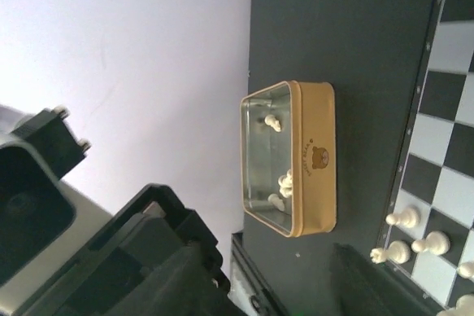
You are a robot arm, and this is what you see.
<question>Please report the left/right offset of the board at [458, 172] from the gripper.
(a) 0.131 m to the left
(b) 0.131 m to the right</question>
<answer>(b) 0.131 m to the right</answer>
<question>Tell me the along-axis distance from the gripper's tips to the board at [458, 172].
(a) 0.076 m
(b) 0.116 m</question>
<answer>(b) 0.116 m</answer>
